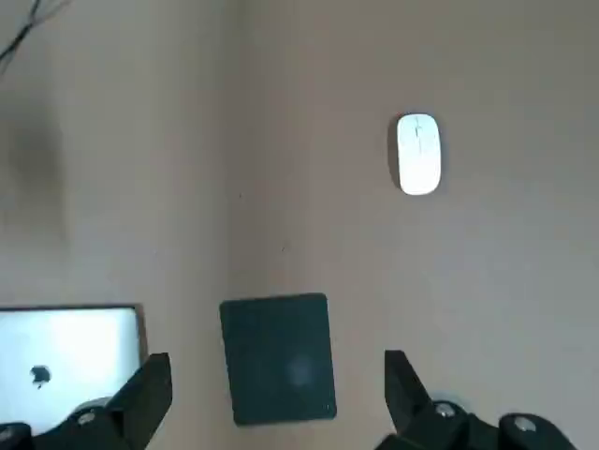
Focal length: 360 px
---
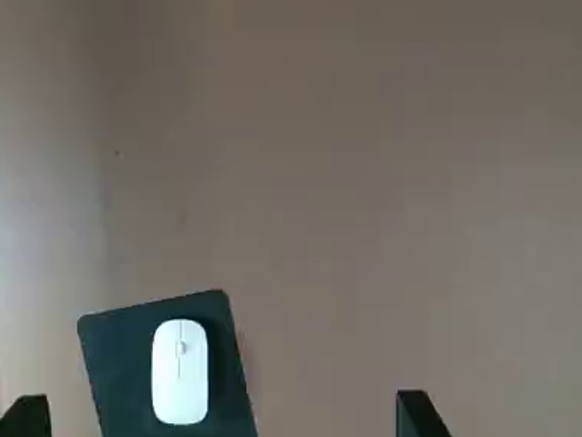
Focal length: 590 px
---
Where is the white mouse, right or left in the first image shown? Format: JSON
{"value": "right"}
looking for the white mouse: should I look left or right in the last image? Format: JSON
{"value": "left"}
